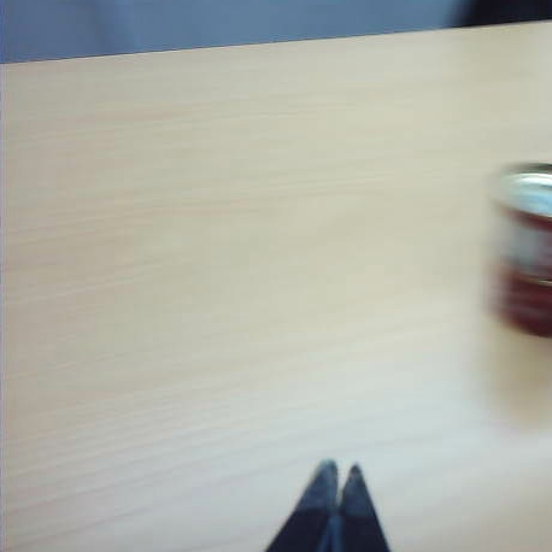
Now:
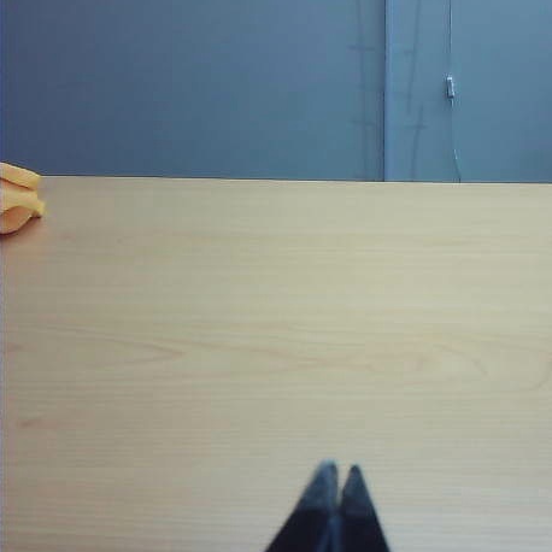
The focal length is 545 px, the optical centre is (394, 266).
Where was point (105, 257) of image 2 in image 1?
out of view
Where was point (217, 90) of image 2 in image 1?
out of view
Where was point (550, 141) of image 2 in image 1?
[319, 10]
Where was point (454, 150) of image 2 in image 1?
[218, 26]
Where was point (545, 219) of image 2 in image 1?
[285, 79]
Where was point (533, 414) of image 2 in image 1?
[258, 271]
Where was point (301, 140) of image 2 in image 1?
[24, 30]
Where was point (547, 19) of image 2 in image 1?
out of view
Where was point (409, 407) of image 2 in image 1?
[117, 294]
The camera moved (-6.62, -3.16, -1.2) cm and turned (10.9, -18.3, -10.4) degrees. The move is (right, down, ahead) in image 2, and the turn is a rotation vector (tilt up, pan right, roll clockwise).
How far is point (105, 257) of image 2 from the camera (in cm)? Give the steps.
Same point in image 1: out of view, so can't triangulate
Depth by eye: about 52.4 cm
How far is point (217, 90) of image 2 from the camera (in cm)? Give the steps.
Same point in image 1: out of view, so can't triangulate
Depth by eye: about 184.7 cm
